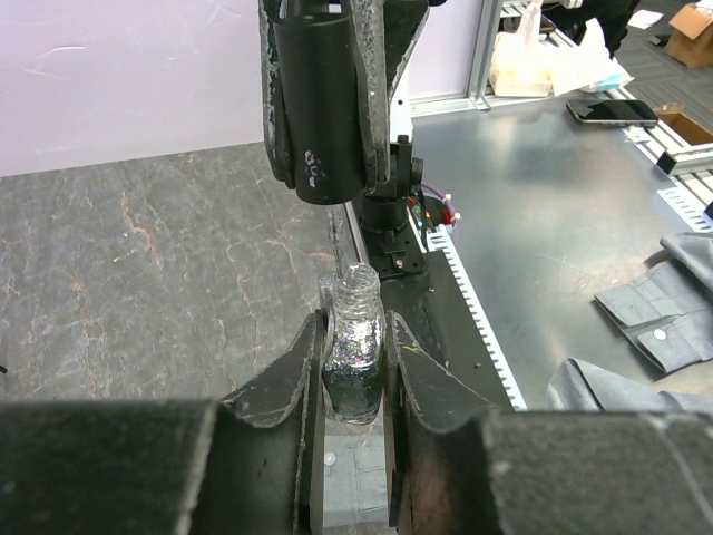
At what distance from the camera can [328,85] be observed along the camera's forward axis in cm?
8.4

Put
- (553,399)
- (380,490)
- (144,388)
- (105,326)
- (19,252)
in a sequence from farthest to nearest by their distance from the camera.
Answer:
(19,252) → (105,326) → (144,388) → (553,399) → (380,490)

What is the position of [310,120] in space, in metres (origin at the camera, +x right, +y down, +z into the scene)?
(-0.011, -0.030, 0.088)

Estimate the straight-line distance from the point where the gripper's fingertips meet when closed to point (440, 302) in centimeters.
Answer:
39.7

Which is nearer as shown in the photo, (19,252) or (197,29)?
(19,252)

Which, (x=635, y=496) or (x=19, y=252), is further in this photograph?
(x=19, y=252)

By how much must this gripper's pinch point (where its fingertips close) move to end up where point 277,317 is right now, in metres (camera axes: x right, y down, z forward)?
(-0.102, 0.040, 0.380)

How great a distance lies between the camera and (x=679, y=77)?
8.086 ft

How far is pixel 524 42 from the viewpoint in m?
0.816

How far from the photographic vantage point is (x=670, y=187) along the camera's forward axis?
66.2cm

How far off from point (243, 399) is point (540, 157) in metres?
0.739

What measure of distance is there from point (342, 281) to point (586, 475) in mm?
91

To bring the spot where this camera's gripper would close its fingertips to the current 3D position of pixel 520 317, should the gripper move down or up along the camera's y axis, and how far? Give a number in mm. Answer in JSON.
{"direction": "down", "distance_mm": 39}

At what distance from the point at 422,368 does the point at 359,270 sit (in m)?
0.036

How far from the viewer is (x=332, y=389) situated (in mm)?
115

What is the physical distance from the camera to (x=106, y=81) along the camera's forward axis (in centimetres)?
68.5

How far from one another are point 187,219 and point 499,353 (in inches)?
18.52

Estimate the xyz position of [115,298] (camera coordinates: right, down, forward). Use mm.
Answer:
(-315, 37, 552)

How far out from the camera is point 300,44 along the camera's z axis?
80 mm

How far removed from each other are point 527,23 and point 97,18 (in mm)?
712

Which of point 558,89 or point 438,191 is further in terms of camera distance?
point 558,89

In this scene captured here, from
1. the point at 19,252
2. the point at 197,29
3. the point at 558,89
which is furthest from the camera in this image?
the point at 558,89

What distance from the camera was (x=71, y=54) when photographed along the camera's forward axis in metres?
0.647

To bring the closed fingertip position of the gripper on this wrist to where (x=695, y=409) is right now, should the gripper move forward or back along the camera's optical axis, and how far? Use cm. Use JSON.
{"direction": "forward", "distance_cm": 20.8}

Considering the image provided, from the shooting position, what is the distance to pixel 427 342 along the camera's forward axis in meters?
0.502

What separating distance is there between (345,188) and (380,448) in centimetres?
34.0

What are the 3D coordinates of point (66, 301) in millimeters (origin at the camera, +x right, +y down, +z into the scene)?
(-377, 41, 549)
